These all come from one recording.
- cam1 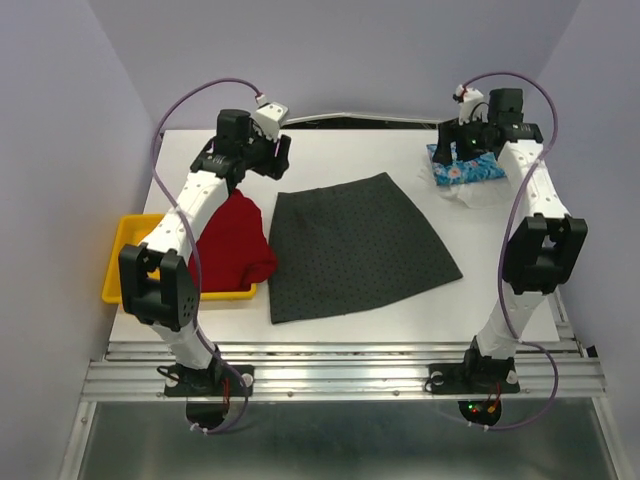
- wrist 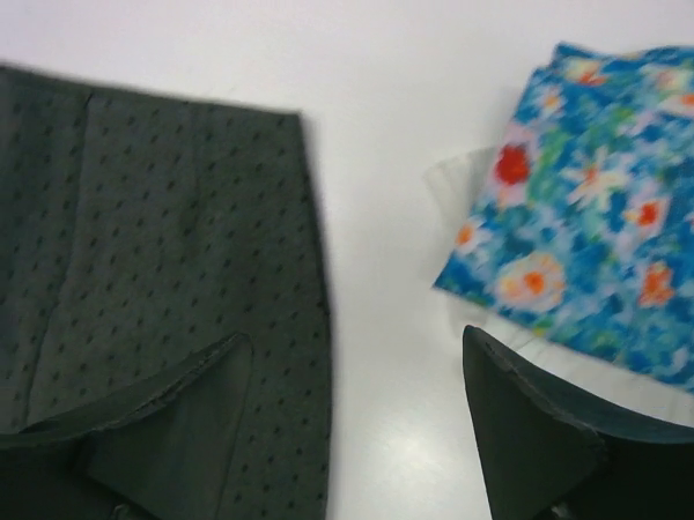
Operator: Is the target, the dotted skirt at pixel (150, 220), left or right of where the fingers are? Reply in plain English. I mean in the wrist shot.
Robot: I'd say left.
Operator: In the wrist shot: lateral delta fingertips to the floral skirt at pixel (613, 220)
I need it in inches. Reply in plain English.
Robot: 5.8 in to the right, more or less.
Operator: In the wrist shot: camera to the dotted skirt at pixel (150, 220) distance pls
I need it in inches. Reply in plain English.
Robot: I'd estimate 14.0 in.
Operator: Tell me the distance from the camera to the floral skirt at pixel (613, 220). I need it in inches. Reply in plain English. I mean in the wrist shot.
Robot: Depth: 10.4 in.
